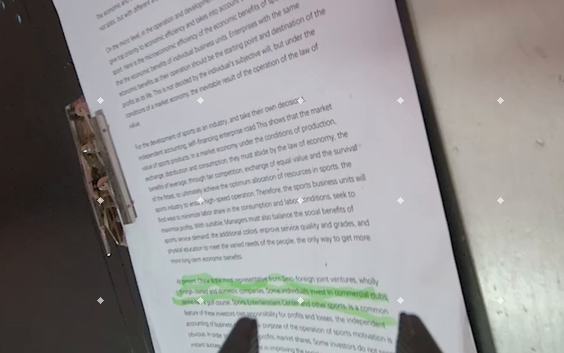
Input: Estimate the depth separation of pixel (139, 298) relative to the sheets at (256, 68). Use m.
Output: 0.110
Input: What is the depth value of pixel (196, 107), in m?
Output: 0.222
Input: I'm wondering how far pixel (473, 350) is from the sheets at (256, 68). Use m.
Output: 0.154
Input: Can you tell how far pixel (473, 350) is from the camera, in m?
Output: 0.174
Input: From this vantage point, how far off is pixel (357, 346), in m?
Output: 0.209
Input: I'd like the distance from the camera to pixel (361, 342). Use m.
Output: 0.207
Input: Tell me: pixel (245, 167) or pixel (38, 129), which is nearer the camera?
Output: pixel (245, 167)
